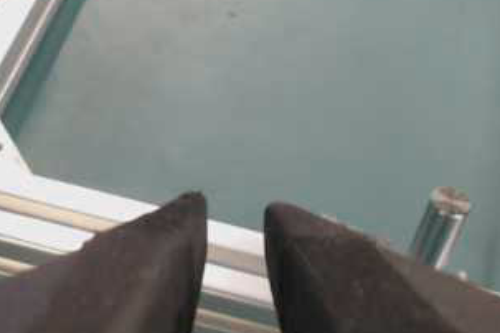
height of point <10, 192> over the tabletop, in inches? 1.1 inches
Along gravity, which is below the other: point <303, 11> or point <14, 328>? point <303, 11>
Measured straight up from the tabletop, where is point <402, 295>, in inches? 9.4 inches
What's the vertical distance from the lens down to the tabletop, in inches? 12.0 inches
